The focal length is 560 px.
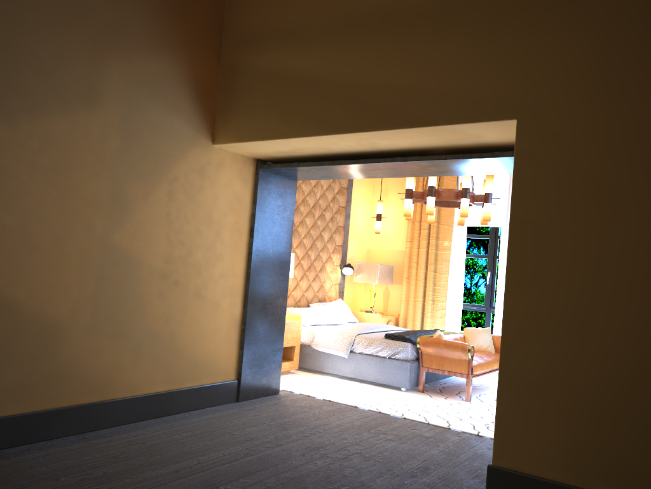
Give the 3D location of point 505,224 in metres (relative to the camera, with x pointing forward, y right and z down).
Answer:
(8.00, 2.55, -0.45)

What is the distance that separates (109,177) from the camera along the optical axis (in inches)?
154

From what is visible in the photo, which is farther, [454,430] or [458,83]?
[454,430]

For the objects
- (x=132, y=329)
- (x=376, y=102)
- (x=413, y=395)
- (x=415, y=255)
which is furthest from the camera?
(x=415, y=255)

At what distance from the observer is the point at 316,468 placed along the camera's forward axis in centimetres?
350

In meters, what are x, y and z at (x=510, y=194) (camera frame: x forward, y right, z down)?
(8.00, 2.62, -0.88)

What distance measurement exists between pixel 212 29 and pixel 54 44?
144 cm

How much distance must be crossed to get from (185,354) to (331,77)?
8.01 ft

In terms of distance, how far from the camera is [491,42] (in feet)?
11.2

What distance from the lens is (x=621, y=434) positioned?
2.88 metres

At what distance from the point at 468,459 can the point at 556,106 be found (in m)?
2.41

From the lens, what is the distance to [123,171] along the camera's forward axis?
3986mm

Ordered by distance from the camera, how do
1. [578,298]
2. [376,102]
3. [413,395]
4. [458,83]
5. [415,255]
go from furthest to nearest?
1. [415,255]
2. [413,395]
3. [376,102]
4. [458,83]
5. [578,298]

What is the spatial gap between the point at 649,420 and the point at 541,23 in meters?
2.24

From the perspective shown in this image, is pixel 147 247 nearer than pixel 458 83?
No

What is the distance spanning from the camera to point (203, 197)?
4.63 meters

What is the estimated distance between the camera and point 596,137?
306cm

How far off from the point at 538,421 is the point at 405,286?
18.4 ft

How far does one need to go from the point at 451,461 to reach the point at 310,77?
292 cm

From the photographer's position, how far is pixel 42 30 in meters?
3.46

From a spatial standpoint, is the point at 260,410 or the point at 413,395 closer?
the point at 260,410

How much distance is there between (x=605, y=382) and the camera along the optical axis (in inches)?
116

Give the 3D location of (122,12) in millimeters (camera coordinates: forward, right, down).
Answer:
(3918, -1412, -1693)
